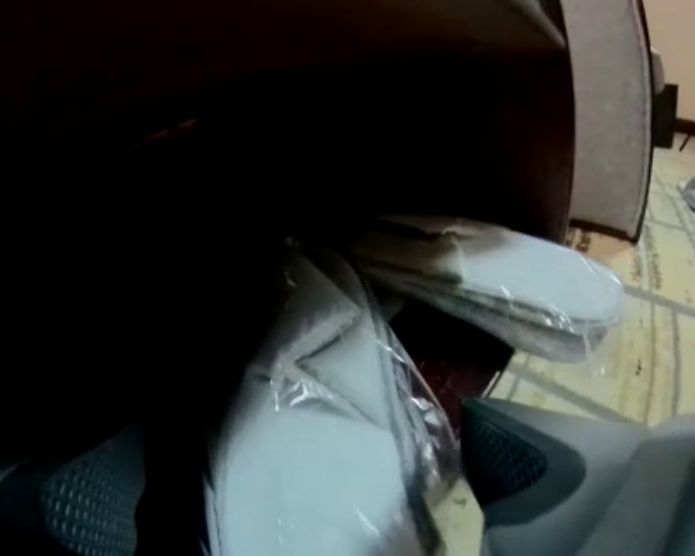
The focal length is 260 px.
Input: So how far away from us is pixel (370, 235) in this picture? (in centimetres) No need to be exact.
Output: Looks like 21 centimetres.
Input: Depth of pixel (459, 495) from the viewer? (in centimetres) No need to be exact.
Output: Pixel (459, 495) sits about 18 centimetres away.
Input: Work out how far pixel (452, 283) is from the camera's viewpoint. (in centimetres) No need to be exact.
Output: 17 centimetres from the camera.
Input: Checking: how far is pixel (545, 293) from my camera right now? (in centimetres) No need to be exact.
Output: Approximately 14 centimetres.
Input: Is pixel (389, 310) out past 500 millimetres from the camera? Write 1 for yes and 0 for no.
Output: 0
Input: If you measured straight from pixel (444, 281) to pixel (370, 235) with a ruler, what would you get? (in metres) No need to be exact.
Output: Somewhere around 0.07 metres.
